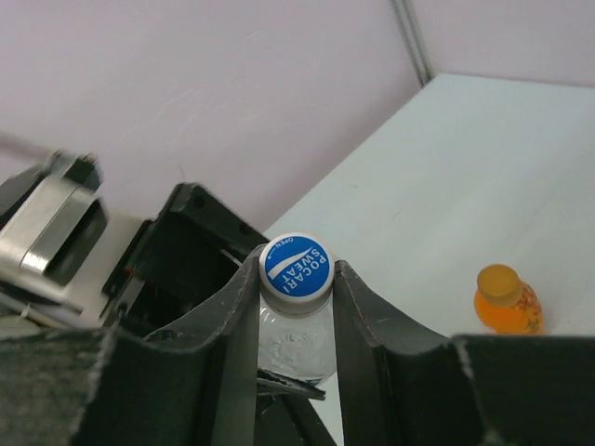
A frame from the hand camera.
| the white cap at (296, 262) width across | 1.0in. |
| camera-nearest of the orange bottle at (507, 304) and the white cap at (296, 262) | The white cap. |
